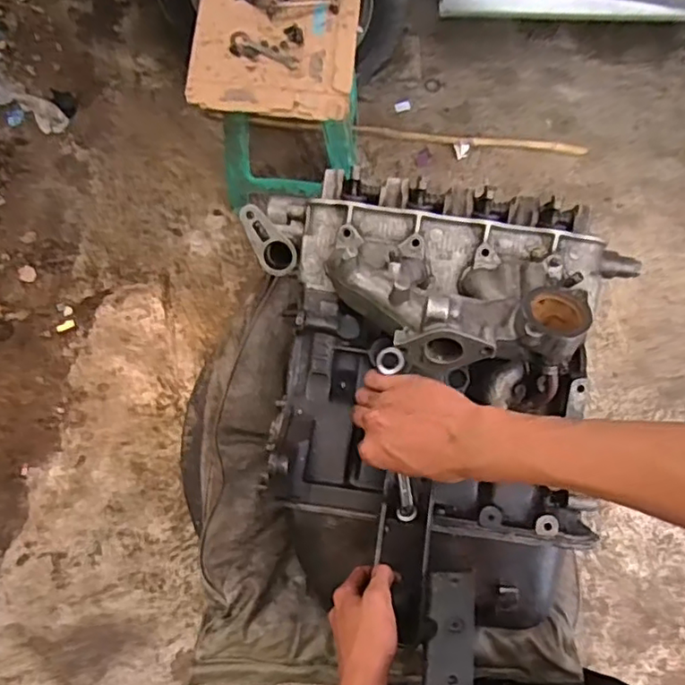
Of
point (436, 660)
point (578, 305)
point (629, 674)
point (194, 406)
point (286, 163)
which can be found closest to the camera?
point (436, 660)

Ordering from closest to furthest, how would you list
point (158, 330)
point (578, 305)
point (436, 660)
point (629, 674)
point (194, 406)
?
1. point (436, 660)
2. point (578, 305)
3. point (194, 406)
4. point (629, 674)
5. point (158, 330)

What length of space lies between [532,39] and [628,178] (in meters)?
0.46

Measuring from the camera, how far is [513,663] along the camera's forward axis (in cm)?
69.2

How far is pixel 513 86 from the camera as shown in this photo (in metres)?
1.69

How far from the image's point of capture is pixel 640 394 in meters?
1.39

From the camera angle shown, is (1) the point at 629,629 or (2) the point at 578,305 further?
(1) the point at 629,629

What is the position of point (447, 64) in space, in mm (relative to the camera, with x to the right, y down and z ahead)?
(280, -724, 1729)

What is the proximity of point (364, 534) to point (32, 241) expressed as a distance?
3.967 feet

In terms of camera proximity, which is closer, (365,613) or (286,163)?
(365,613)

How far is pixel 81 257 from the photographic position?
4.863 ft

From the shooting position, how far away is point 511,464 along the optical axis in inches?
16.09

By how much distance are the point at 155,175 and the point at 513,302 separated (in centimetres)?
123.3

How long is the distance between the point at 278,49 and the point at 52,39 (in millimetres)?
810

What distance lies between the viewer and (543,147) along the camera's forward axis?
5.273 ft

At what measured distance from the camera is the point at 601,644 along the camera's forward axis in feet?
3.94

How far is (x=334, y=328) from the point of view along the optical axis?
0.64 metres

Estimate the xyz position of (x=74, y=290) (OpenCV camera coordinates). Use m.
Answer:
(-0.634, -0.113, 1.459)

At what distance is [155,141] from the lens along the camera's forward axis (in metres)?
1.60

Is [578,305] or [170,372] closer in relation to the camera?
[578,305]

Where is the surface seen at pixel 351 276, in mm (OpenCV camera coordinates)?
(9, -60, 595)

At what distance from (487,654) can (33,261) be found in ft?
4.31

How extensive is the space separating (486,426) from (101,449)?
3.719 feet
